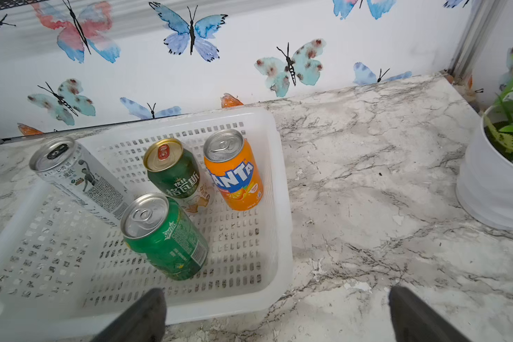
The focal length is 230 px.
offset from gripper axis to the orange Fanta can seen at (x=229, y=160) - 5.3 cm left, 2.8 cm down
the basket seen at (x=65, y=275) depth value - 31.1 cm
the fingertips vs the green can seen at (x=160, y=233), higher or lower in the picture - Lower
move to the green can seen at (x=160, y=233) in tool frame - 11.8 cm left, 7.5 cm down, 12.6 cm forward
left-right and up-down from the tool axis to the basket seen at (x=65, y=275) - 27.8 cm left, 16.7 cm down
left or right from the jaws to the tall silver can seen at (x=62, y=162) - Left
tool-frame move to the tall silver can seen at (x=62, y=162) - 25.1 cm left, 2.7 cm down, 18.7 cm forward
